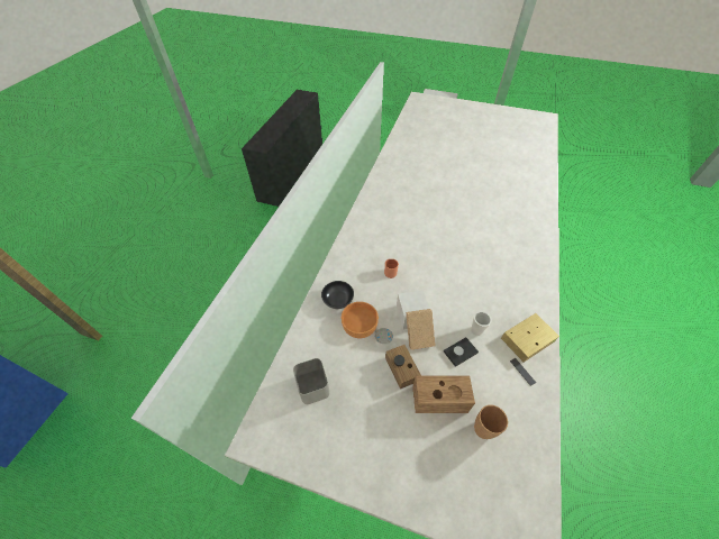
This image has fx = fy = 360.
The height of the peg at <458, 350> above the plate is 0.01 meters.
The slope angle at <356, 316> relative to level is 0 degrees.
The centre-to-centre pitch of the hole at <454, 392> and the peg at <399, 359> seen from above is 0.16 meters.
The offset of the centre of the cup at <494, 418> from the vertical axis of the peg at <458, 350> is 0.20 meters.
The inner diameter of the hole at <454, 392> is 0.03 meters.
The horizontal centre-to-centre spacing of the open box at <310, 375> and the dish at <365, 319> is 0.23 meters.
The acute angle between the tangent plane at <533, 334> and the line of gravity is 89 degrees.
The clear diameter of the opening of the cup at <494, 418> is 0.06 meters.
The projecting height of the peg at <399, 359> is 0.01 meters.
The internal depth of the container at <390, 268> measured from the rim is 0.04 meters.
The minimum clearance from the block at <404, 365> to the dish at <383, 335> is 0.03 meters.
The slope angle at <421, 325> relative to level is 47 degrees.
